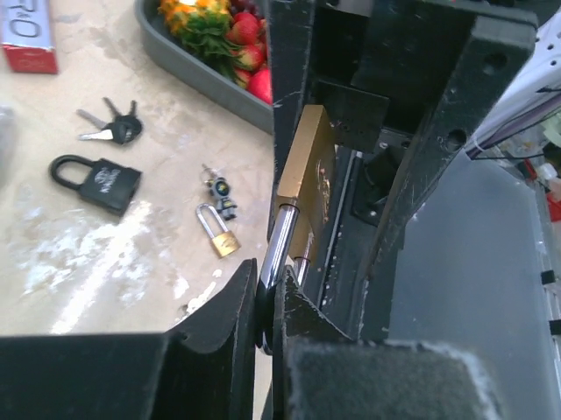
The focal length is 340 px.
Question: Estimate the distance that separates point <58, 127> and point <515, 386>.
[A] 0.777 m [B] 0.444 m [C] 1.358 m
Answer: [A] 0.777 m

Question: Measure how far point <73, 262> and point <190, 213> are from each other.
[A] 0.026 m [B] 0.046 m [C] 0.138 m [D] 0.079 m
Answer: [C] 0.138 m

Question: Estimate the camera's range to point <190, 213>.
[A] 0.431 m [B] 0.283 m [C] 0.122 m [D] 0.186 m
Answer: [A] 0.431 m

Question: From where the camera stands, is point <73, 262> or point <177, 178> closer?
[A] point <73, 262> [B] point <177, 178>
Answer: [A] point <73, 262>

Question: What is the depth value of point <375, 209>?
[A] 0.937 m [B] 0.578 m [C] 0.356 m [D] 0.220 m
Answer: [B] 0.578 m

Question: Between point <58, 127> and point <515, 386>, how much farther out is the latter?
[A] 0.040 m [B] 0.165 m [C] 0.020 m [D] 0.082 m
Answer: [B] 0.165 m

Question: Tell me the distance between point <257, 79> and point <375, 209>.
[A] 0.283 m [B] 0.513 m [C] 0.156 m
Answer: [A] 0.283 m

